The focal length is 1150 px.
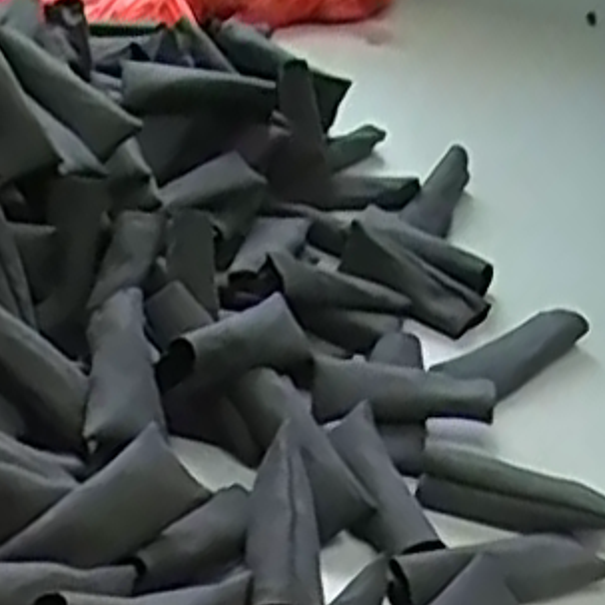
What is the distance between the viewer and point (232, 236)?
2.525ft

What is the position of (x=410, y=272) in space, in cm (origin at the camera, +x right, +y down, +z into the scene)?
(7.2, -2.0, 76.7)

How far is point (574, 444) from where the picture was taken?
66.0 cm

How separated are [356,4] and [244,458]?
2.156 feet

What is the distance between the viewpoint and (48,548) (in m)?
0.493

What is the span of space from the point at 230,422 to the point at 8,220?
18.0 centimetres

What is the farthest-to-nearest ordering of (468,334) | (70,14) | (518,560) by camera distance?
(70,14) → (468,334) → (518,560)

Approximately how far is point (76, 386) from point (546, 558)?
0.256 m

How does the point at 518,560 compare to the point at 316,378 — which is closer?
the point at 518,560

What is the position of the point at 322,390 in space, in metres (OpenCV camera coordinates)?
(0.012, 0.051, 0.669)

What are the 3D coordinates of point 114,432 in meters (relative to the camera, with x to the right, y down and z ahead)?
(-0.096, 0.067, 0.594)

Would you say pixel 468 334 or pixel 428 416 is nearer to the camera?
pixel 428 416

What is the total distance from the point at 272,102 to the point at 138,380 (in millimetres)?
285

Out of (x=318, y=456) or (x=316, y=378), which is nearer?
(x=318, y=456)

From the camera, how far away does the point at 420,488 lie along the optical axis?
1.990 ft

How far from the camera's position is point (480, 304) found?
74.2 centimetres

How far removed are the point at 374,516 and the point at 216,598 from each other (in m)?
0.114

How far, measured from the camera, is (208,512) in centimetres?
55.2

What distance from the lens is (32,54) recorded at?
757 millimetres

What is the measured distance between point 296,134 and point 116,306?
0.253m

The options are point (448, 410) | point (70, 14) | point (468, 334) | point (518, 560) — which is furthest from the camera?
point (70, 14)

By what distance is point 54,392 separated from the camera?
0.599m

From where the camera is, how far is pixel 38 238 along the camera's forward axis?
0.692m
